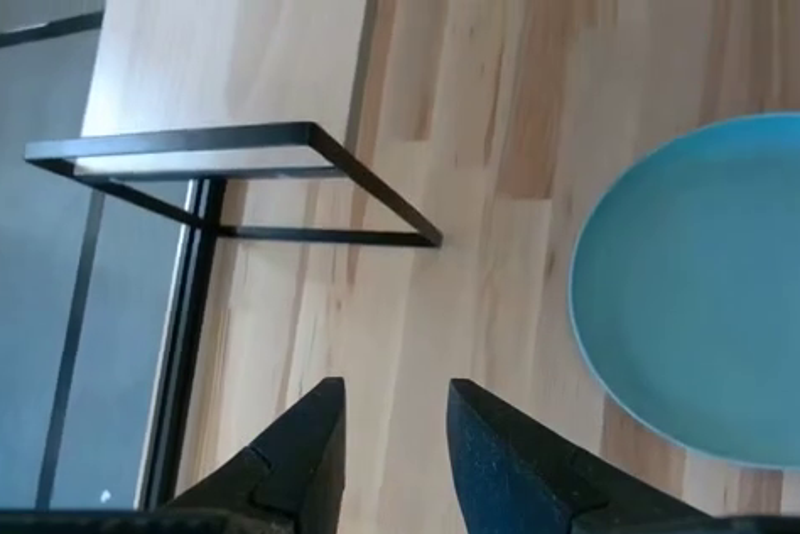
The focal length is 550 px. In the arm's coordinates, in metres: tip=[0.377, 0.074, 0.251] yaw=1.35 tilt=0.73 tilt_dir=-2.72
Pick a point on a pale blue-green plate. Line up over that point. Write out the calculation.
Pale blue-green plate: at (729, 267)
Spot straight below the gripper: (572, 418)
Offset right in the image ~ 0.091 m
Offset up in the image ~ 0.081 m
Image right, in the arm's axes = (cos(yaw), sin(yaw)) = (cos(1.35), sin(1.35)) = (0.219, 0.976)
Image up, in the arm's axes = (-sin(yaw), cos(yaw)) = (-0.976, 0.219)
Move = offset right * image right + offset up * image up = 0.091 * (0.219, 0.976) + 0.081 * (-0.976, 0.219) = (-0.059, 0.107) m
Goal = tip + move = (0.377, 0.074) + (-0.059, 0.107) = (0.318, 0.181) m
Length of the move = sqrt((-0.059)**2 + 0.107**2) = 0.122 m
Lined up to begin with (within 0.02 m)? 0.122 >= 0.02, so no
